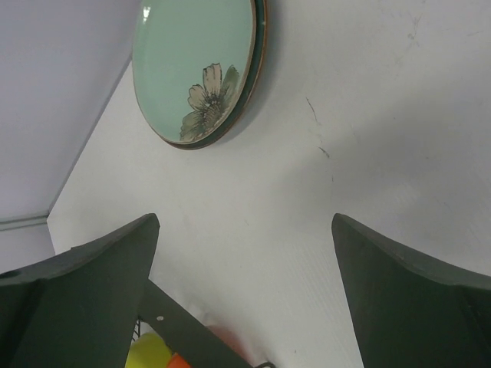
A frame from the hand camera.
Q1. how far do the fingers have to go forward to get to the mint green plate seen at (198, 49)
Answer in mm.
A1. approx. 250 millimetres

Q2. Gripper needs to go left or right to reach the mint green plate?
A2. left

